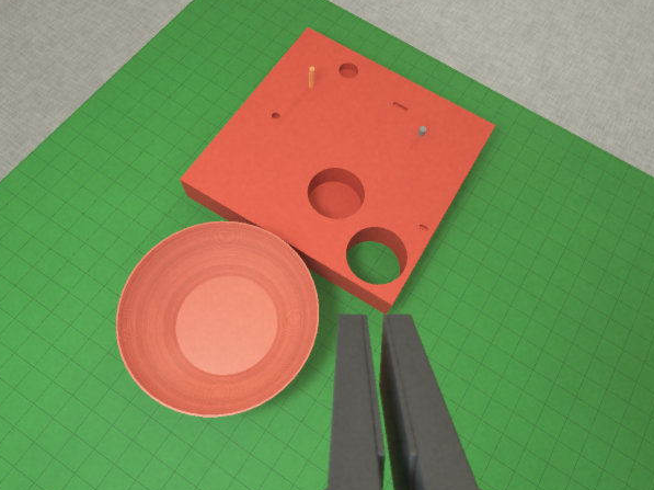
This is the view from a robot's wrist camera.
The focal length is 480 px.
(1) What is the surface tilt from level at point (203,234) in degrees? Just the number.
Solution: 63
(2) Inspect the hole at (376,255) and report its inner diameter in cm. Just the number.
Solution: 5.3
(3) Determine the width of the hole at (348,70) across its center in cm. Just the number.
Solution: 1.9
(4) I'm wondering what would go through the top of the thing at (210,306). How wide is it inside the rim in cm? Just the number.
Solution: 15.0
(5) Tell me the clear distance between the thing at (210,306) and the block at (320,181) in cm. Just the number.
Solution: 1.0
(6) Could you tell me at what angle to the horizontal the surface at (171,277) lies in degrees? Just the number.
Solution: 46
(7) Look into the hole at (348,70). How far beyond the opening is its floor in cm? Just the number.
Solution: 0.9
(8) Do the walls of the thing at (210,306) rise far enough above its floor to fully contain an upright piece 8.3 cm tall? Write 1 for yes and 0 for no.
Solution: 0
